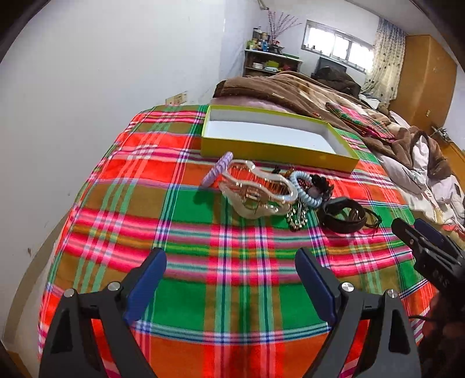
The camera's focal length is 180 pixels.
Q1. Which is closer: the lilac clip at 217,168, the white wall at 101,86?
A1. lilac clip

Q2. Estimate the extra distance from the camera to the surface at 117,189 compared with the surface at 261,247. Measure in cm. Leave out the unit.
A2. 2.7

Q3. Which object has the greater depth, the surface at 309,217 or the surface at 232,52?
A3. surface at 232,52

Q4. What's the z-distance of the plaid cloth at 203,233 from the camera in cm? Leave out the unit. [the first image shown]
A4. 17.7

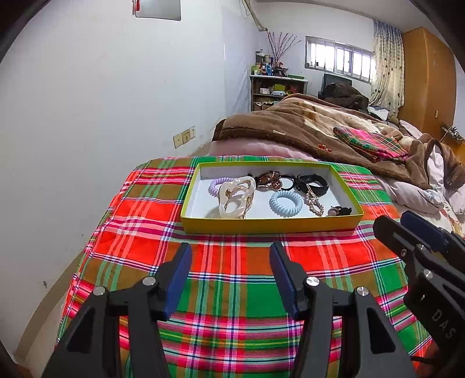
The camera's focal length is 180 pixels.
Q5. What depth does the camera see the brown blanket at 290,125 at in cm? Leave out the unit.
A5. 58.4

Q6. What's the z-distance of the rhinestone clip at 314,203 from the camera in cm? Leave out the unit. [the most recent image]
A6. 28.6

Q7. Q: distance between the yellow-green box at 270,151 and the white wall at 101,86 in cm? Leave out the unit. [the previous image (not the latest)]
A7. 86.6

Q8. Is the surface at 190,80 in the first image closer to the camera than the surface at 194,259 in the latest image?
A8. no

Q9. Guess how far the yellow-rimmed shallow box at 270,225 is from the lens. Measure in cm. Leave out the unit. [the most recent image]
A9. 23.4

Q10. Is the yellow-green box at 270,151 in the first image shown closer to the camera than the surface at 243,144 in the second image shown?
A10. yes

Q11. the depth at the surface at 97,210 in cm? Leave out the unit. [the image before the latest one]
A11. 17.5

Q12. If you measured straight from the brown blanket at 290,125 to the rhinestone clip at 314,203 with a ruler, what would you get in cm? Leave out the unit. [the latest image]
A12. 41.5

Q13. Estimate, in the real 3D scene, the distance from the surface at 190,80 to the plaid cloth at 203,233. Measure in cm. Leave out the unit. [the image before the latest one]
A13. 140.9

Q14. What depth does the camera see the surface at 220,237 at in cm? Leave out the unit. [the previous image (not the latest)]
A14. 17.7

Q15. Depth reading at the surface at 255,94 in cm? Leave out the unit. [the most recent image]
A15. 206.9

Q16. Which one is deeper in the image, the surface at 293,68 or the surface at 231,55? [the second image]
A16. surface at 293,68

